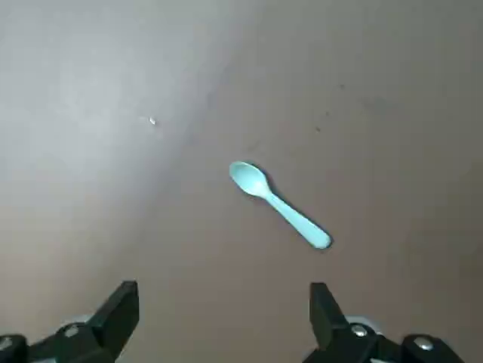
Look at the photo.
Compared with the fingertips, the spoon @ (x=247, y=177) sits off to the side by 1.4 cm right.
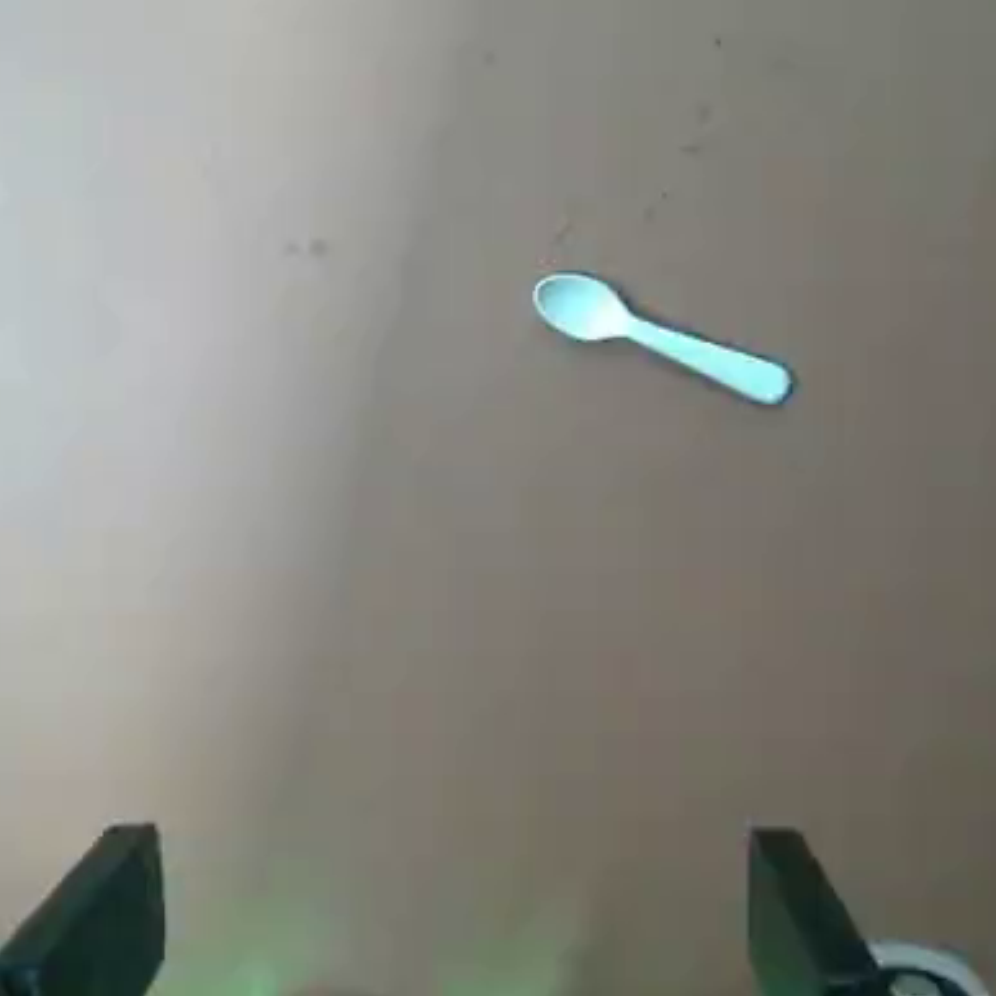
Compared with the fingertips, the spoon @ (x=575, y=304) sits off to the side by 3.9 cm right.
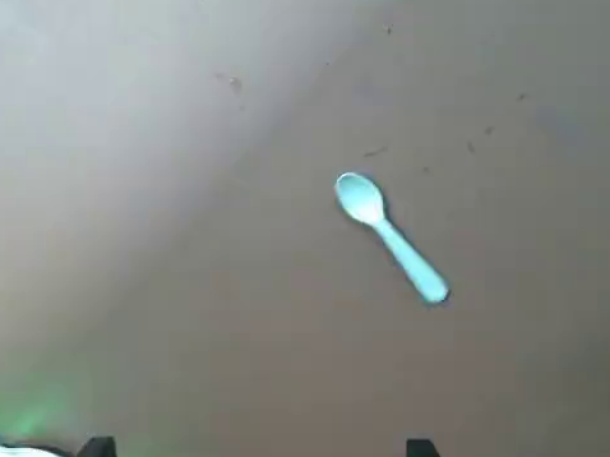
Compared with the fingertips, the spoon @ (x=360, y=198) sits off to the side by 7.0 cm right.
